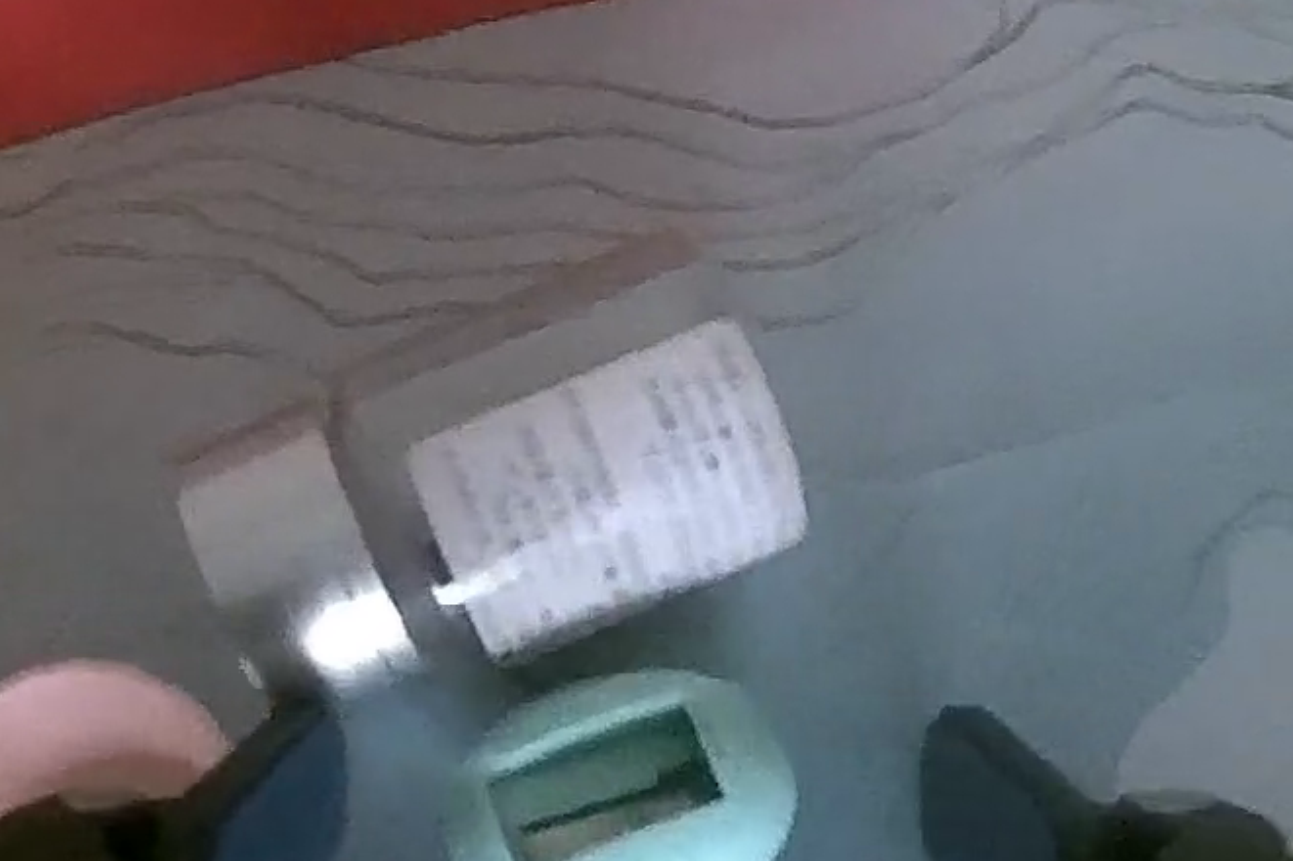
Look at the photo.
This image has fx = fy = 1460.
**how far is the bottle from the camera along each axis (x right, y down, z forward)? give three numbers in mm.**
(-12, 12, 150)

